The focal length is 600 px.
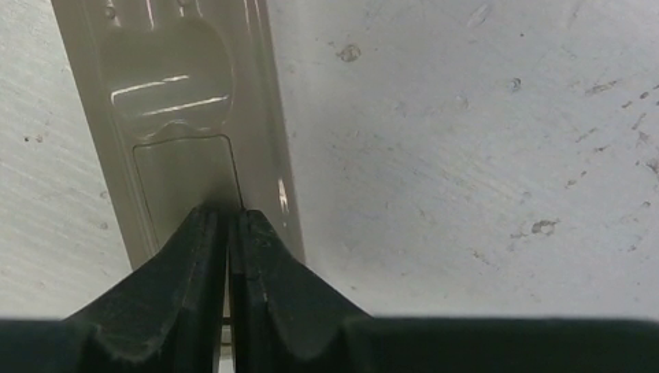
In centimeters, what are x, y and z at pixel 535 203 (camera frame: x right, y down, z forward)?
(5.7, 0.4, 17.9)

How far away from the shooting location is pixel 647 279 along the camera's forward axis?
0.639 feet

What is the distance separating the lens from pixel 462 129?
0.17 meters

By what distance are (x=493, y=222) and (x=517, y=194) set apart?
11 mm

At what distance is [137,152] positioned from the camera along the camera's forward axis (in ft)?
0.47

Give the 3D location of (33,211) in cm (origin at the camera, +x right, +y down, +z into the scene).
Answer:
(-9.0, 0.8, 17.0)

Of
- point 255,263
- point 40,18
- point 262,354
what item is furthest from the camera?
point 40,18

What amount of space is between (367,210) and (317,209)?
0.01 meters

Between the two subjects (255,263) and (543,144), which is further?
(543,144)

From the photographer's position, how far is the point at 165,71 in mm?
131

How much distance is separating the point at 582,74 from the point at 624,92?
0.49 inches

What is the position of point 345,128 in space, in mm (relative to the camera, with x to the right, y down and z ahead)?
(4, -16, 164)

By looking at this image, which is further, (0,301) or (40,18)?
(0,301)

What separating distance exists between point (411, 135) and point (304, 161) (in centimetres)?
3.0

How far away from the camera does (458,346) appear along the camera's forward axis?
0.116 feet

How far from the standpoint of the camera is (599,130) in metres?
0.17

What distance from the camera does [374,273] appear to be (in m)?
0.19

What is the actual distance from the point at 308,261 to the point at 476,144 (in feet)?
0.20

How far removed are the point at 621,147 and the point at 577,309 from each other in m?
0.06

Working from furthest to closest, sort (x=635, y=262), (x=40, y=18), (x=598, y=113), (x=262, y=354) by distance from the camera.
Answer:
(x=635, y=262) → (x=598, y=113) → (x=40, y=18) → (x=262, y=354)

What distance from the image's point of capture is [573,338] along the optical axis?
37mm

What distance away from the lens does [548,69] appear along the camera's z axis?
0.16 metres

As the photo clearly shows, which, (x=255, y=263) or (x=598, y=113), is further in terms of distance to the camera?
(x=598, y=113)
